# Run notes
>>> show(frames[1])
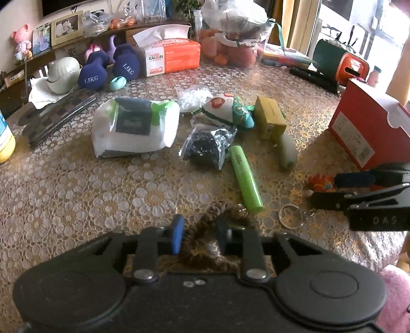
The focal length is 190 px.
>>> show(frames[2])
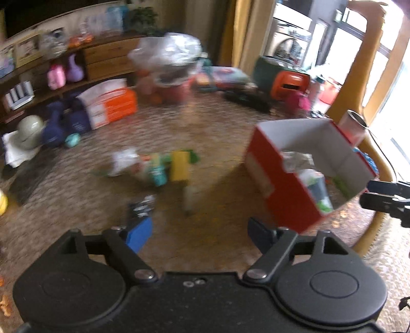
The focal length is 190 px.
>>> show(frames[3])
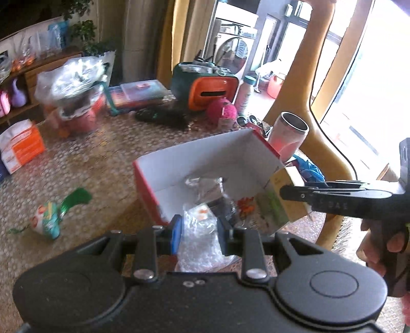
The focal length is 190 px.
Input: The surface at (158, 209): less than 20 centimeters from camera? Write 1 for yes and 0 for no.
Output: 0
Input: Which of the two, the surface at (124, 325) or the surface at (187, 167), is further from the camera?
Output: The more distant is the surface at (187, 167).
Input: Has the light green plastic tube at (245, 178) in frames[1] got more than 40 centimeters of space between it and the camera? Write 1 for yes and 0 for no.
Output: 0
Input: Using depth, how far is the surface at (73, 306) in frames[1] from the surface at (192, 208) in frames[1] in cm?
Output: Estimated: 14.9 centimeters.
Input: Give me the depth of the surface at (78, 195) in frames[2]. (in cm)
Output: Somewhere near 32.5 centimeters.
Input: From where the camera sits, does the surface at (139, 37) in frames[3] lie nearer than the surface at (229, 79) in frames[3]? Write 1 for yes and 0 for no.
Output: 0
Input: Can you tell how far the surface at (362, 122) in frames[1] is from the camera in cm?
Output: About 21.5 centimeters.
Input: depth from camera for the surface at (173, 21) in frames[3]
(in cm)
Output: Its depth is about 108.5 centimeters.
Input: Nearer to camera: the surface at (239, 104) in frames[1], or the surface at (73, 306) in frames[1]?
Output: It's the surface at (73, 306) in frames[1].
